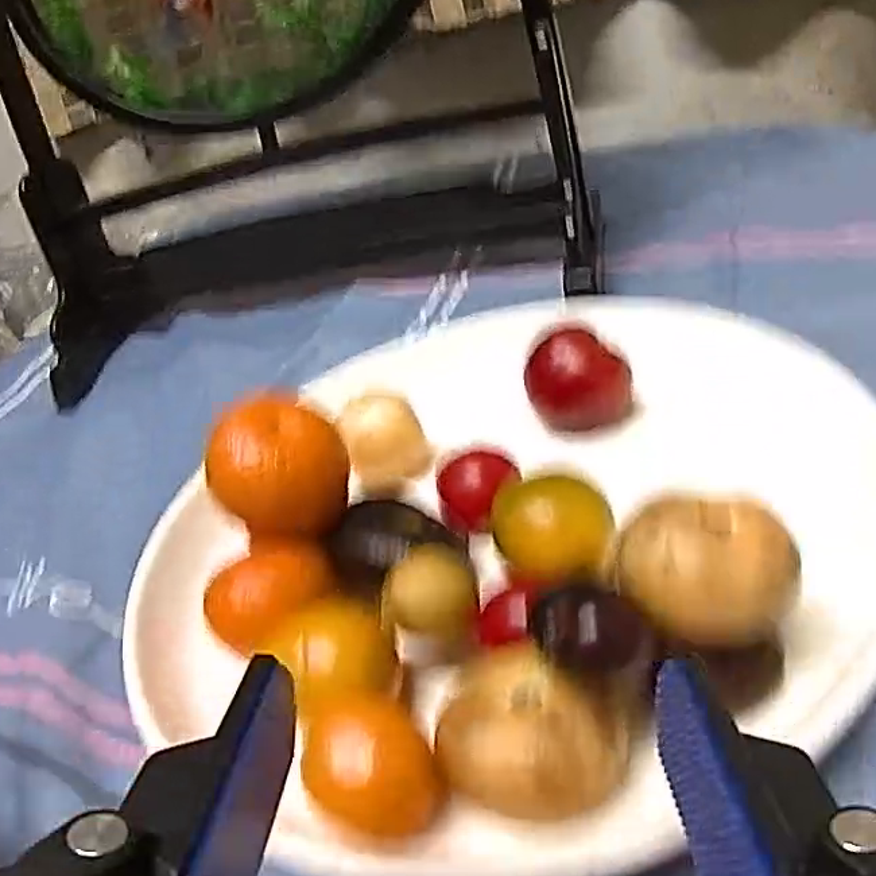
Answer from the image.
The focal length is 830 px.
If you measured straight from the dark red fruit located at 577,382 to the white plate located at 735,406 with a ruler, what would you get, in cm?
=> About 6.0 centimeters.
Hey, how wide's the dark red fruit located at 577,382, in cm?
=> About 4.0 centimeters.
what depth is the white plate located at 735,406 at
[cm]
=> About 29.6 centimeters.
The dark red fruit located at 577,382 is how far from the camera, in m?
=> About 0.307 meters.
